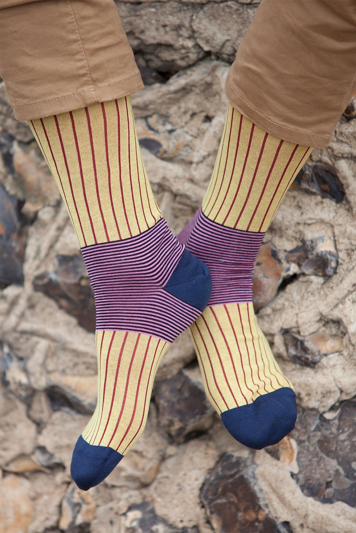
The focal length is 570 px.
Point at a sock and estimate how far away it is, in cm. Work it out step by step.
Position in the image: (121, 273)
Endpoints: (105, 102), (129, 449)
Span in pixels = √((129 − 105)² + (449 − 102)²) = 348 px
True span ≈ 39.2 cm
Distance from the camera = focal length × true span / span in pixels = 570 × 39.2 / 348 = 64.2 cm
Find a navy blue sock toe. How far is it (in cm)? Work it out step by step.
Position in the image: (263, 419)
Endpoints: (230, 433), (295, 404)
Span in pixels = √((295 − 230)² + (433 − 404)²) = 71 px
True span ≈ 8.0 cm
Distance from the camera = focal length × true span / span in pixels = 570 × 8.0 / 71 = 64.2 cm
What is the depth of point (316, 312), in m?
0.74
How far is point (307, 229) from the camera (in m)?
0.75
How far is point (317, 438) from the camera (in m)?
0.71
